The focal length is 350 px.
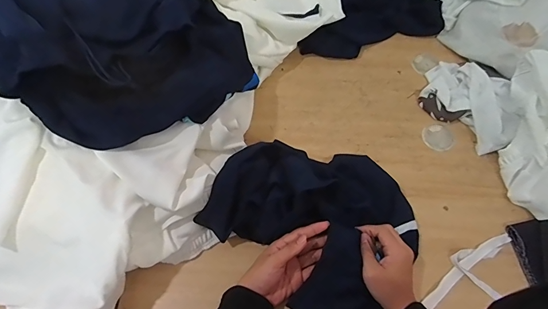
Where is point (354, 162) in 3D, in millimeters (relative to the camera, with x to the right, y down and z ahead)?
(162, 17, 706)

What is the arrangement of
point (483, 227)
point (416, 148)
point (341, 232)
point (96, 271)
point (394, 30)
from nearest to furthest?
point (96, 271) < point (341, 232) < point (483, 227) < point (416, 148) < point (394, 30)

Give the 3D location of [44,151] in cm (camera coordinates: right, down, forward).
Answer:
(-36.0, -0.4, 56.7)

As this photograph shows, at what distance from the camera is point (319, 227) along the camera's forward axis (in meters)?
0.600

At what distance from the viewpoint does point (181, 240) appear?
61.4 cm

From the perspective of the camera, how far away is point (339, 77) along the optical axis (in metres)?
0.828

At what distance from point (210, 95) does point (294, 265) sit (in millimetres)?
326

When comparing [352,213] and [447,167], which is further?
[447,167]

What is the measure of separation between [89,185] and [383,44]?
716 millimetres

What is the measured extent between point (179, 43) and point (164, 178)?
8.64 inches

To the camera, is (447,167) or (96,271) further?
(447,167)

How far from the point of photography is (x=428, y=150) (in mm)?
749

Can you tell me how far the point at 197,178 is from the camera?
587 millimetres

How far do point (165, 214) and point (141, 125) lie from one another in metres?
0.150

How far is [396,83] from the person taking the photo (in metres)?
0.823

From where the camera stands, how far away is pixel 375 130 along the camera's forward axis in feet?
2.520

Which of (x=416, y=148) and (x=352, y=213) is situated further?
(x=416, y=148)

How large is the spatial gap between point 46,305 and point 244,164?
1.257 feet

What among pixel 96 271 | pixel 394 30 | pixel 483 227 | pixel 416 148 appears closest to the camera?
pixel 96 271

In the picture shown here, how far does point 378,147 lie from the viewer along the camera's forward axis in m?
0.748

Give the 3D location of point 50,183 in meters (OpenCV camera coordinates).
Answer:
(-0.344, 0.045, 0.557)

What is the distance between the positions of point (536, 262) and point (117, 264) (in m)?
0.710

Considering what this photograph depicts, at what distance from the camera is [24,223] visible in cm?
54.9
